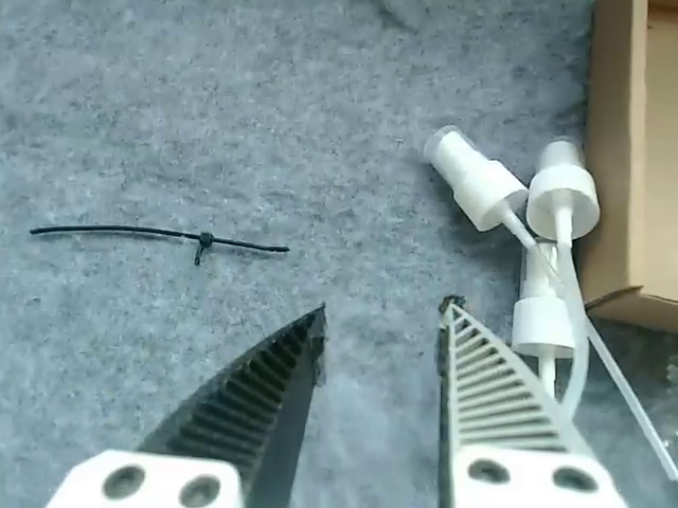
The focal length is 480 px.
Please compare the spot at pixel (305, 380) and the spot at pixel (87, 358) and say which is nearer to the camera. The spot at pixel (305, 380)
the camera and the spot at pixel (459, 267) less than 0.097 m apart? No
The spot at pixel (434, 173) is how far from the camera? Approximately 0.204 m
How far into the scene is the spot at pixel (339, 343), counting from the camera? Approximately 0.184 m
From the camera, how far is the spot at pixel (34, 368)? Approximately 0.189 m
